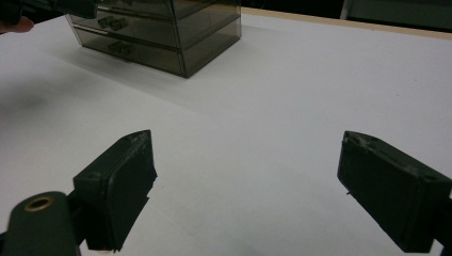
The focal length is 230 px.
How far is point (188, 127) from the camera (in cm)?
22.0
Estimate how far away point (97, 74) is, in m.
0.310
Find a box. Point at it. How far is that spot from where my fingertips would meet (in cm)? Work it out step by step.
Where the fingertips would meet: pixel (243, 141), depth ≈ 11.2 cm
Box: pixel (161, 32), depth ≈ 25.6 cm
Ahead = object depth - fingertip depth = 25.6 - 11.2 = 14.4 cm
Right of the fingertips ≈ -8.0 cm
Down from the fingertips ≈ -11.2 cm
Straight-line distance = sqrt(ahead^2 + right^2 + down^2) = sqrt(14.4^2 + (-8.0)^2 + (-11.2)^2) = 19.9 cm
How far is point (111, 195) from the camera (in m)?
0.062
